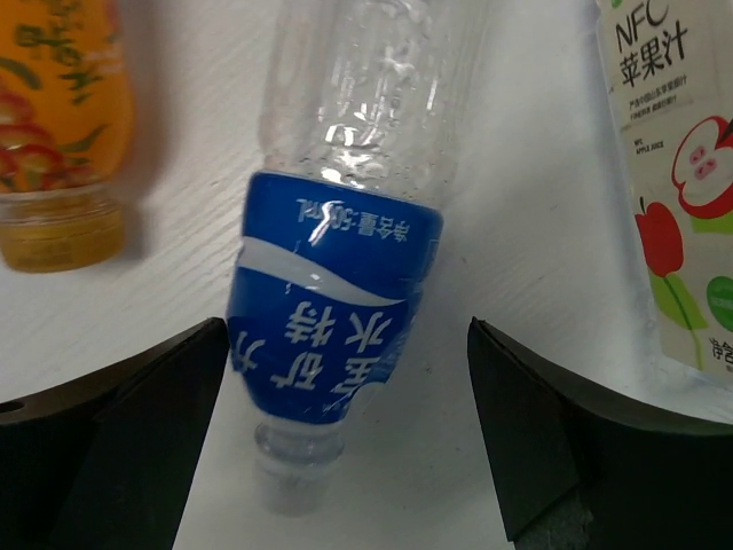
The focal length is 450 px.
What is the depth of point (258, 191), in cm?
12.5
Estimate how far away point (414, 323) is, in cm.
18.6
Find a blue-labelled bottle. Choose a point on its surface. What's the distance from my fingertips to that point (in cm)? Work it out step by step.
Where the fingertips would meet: at (347, 331), depth: about 14.9 cm
Blue-labelled bottle: at (370, 79), depth: about 17.3 cm
Ahead = object depth - fingertip depth = 17.3 - 14.9 = 2.4 cm
Right of the fingertips: about 0.8 cm
Down from the fingertips: about -9.5 cm
Straight-line distance = sqrt(ahead^2 + right^2 + down^2) = sqrt(2.4^2 + 0.8^2 + (-9.5)^2) = 9.8 cm
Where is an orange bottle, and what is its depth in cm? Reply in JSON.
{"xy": [67, 114], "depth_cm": 13.3}
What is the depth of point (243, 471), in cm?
19.7
